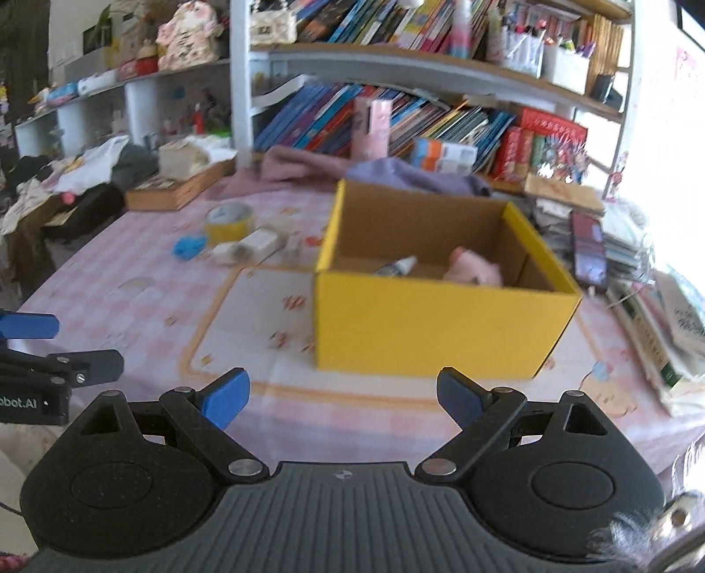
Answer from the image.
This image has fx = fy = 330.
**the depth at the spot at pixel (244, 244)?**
The camera is 17.9 inches from the spot at pixel (244, 244).

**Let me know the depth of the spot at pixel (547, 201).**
I'd estimate 21.3 inches.

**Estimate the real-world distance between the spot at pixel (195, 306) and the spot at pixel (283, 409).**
Roughly 7.4 inches in a straight line.

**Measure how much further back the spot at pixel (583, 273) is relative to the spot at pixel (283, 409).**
That's about 6.6 inches.

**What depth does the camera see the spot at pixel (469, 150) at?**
The depth is 26.9 inches.

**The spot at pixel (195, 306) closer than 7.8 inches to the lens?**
no

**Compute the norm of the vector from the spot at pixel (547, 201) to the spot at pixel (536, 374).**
approx 15.9 inches

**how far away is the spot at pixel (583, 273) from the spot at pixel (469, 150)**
I get 15.6 inches.

